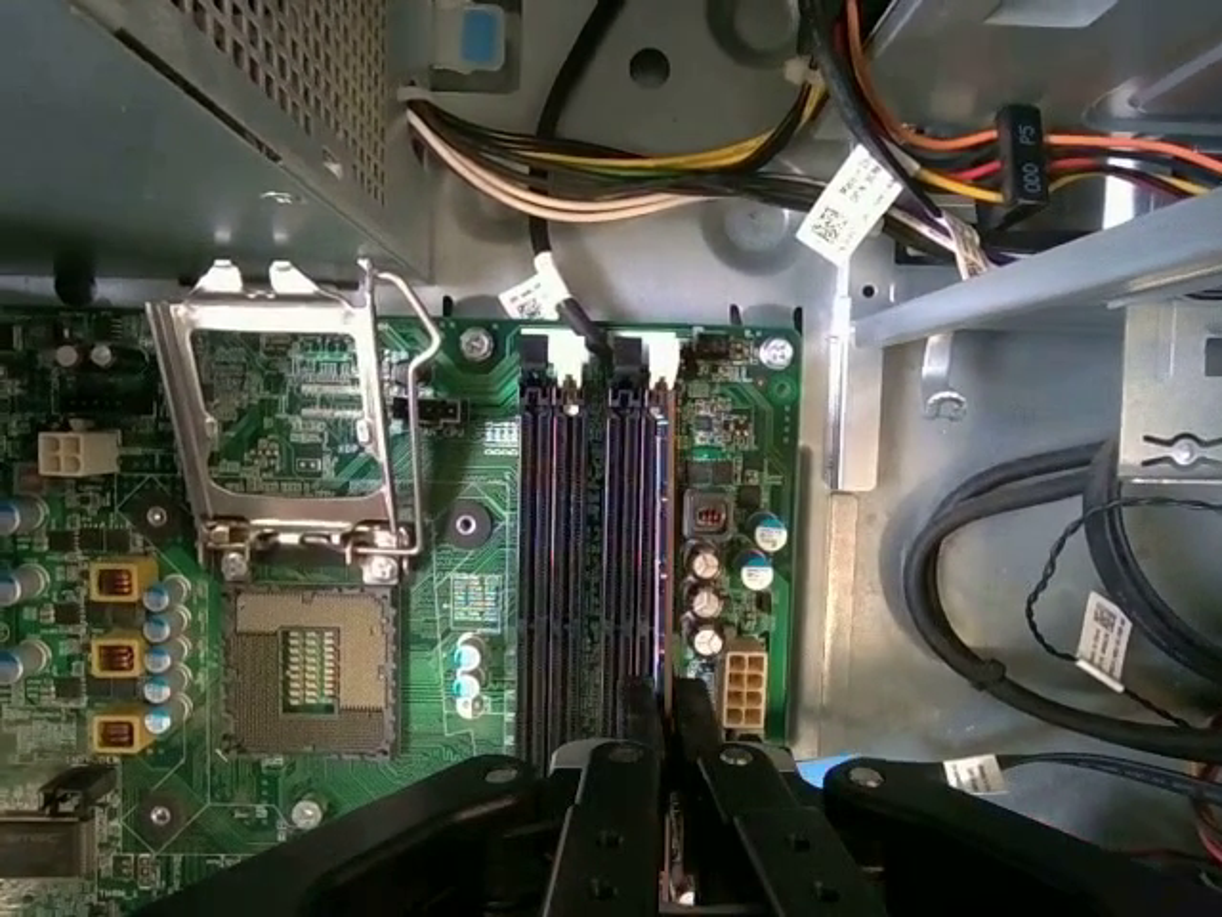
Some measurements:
Of the metal drive cage at [1033, 285] and the ram at [665, 553], the one sitting further away is the ram.
From the image, the width of the CPU socket at [304, 658] is estimated at 0.04 m.
The distance of the metal drive cage at [1033, 285] from the ram at [665, 553] is about 0.09 m.
